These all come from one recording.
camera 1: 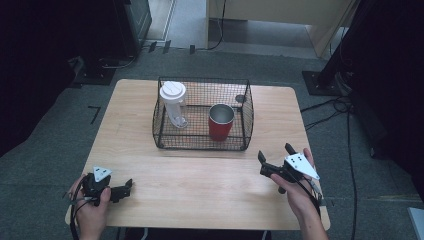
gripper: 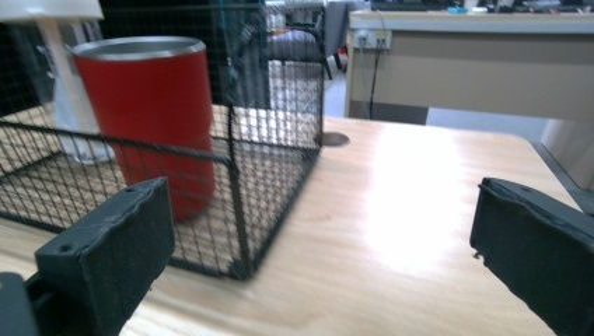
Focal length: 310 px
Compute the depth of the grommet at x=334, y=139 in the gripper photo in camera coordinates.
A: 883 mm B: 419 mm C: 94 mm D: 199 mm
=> B: 419 mm
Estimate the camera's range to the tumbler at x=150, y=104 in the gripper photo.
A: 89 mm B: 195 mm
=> B: 195 mm
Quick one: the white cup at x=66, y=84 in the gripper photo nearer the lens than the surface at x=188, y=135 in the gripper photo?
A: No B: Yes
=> A: No
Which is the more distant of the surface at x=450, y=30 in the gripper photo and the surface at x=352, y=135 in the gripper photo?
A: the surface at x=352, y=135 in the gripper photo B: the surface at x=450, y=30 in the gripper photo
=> B: the surface at x=450, y=30 in the gripper photo
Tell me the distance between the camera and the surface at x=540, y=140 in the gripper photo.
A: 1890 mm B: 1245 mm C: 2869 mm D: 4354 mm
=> A: 1890 mm
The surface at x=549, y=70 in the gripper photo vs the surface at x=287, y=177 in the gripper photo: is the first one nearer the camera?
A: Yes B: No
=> B: No
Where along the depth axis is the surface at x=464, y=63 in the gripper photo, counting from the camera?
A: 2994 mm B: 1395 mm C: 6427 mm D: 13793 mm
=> B: 1395 mm
